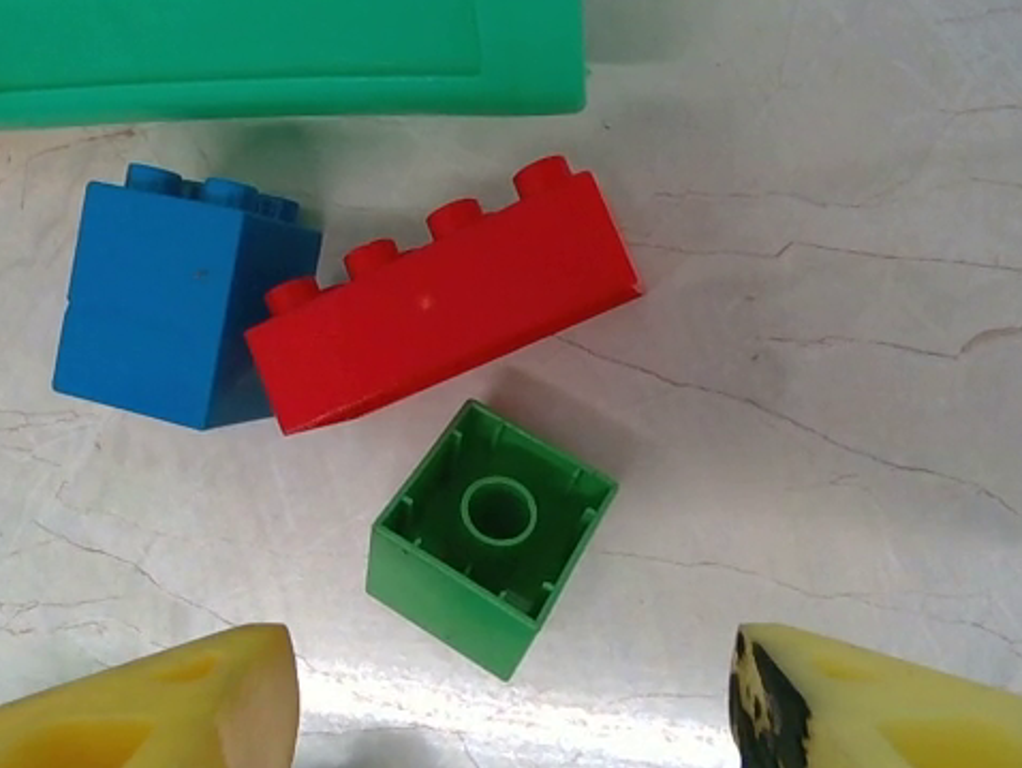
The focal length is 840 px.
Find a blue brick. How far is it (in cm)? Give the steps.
Position in the image: (178, 294)
Opposite edges: (154, 419), (214, 178)
Size in the image = √((214 - 154)² + (419 - 178)²) = 248 px
True size ≈ 4.3 cm
Depth = focal length · true size / size in the image = 840 · 4.3 / 248 = 14.6 cm
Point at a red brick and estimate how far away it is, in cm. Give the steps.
Position in the image: (447, 294)
Opposite edges: (260, 372), (612, 218)
Size in the image = √((612 - 260)² + (372 - 218)²) = 384 px
True size ≈ 6.3 cm
Depth = focal length · true size / size in the image = 840 · 6.3 / 384 = 13.8 cm
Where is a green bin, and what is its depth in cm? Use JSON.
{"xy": [255, 16], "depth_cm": 12.9}
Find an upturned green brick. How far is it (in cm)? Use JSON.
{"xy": [492, 533], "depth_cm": 15.2}
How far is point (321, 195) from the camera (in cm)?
17.1
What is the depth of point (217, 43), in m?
0.133
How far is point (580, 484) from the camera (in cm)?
15.0
